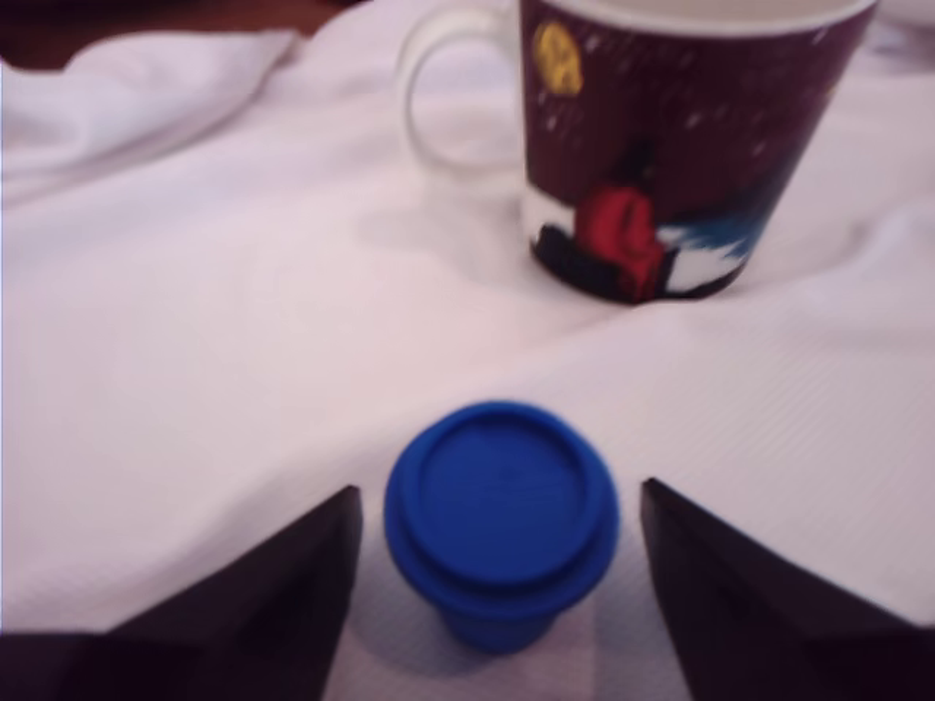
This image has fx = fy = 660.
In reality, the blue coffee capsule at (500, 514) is 4 centimetres wide.
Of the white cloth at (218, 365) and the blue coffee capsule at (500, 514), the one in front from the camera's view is the blue coffee capsule.
